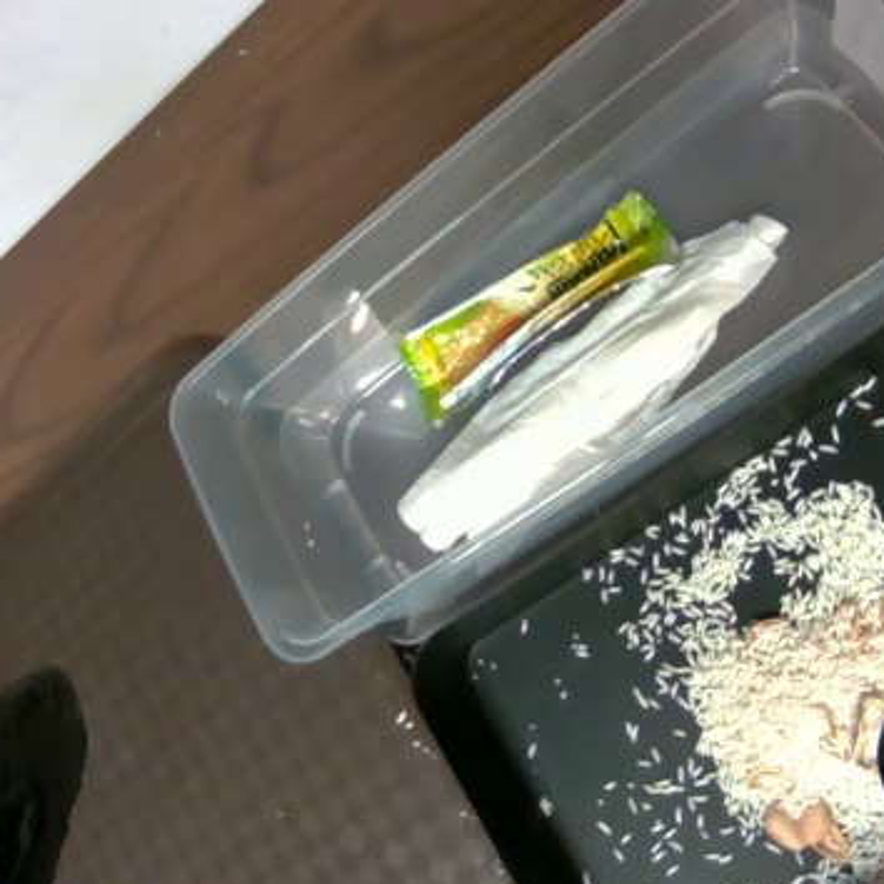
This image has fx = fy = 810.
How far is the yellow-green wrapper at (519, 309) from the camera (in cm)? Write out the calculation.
Physical size ≈ 13.2 cm
Edges: (416, 384), (656, 212)
Apparent size = √((656 − 416)² + (384 − 212)²) = 295 px
Depth = focal length × physical size / apparent size = 810 × 13.2 / 295 = 36.2 cm
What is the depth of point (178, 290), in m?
0.474
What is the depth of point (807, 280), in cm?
33.8
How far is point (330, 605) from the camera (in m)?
0.344
